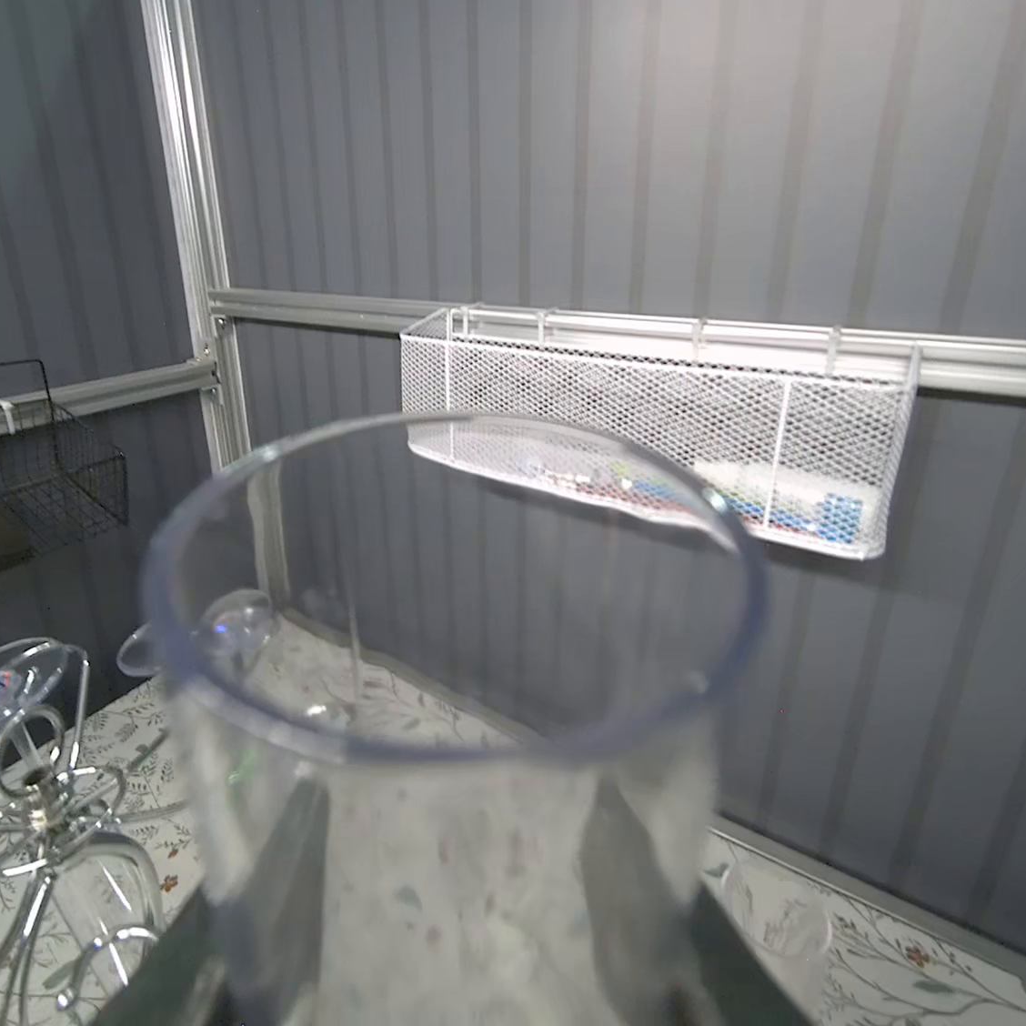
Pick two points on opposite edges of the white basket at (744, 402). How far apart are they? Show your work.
True size ≈ 38.5 cm
Edge pixels: (402, 343), (899, 457)
Size in pixels = sqrt((899 - 402)^2 + (457 - 343)^2) = 510 px
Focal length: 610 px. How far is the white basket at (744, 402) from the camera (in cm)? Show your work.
Distance from the camera = focal length * true size / size in pixels = 610 * 38.5 / 510 = 46.0 cm
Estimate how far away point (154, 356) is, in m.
0.834
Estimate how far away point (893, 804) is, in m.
0.548
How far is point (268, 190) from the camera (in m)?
0.775
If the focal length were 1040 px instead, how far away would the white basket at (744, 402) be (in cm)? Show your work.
Distance from the camera = focal length * true size / size in pixels = 1040 * 38.5 / 510 = 78.5 cm
